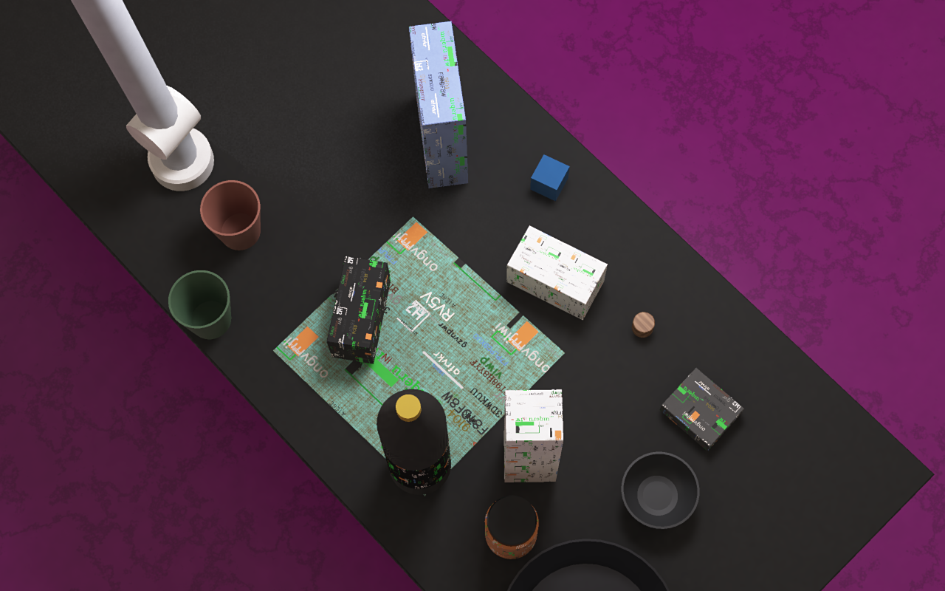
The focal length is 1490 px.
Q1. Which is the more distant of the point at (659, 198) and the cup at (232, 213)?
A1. point at (659, 198)

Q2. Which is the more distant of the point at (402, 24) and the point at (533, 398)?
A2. point at (402, 24)

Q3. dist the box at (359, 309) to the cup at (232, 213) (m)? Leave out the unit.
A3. 0.27

